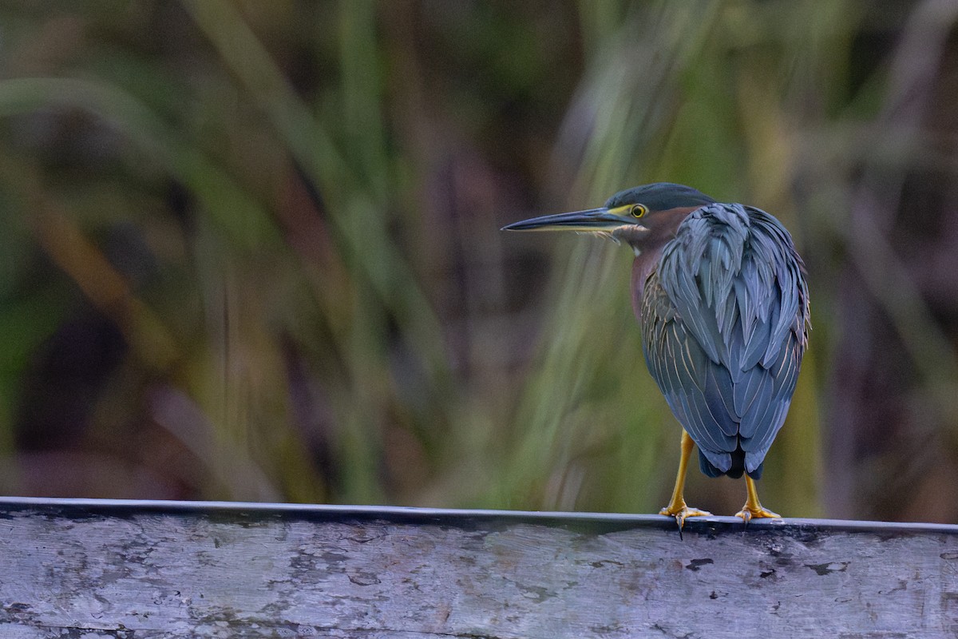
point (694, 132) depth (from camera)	1.086 m
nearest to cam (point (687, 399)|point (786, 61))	Point (687, 399)
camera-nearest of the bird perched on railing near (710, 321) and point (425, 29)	The bird perched on railing near (710, 321)
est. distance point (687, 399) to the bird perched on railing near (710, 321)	0.064 m
